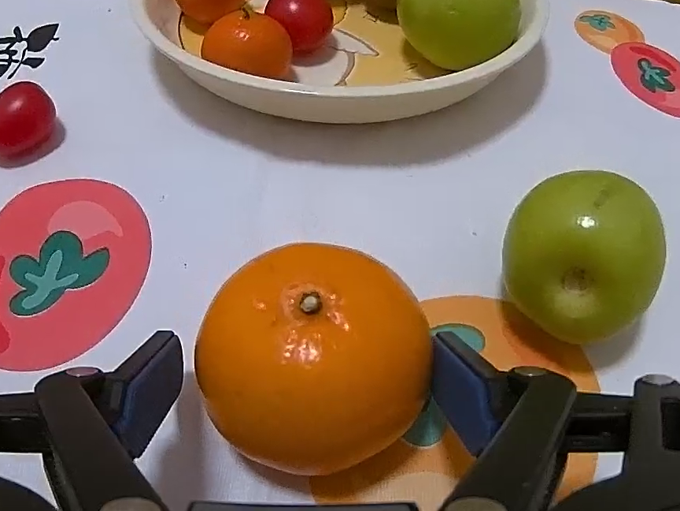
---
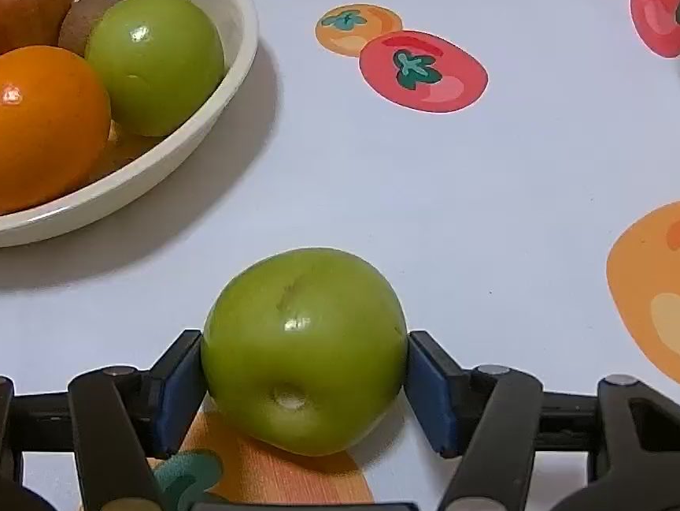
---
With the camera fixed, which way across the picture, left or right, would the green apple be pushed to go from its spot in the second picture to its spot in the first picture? right
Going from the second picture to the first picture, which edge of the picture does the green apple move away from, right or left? left
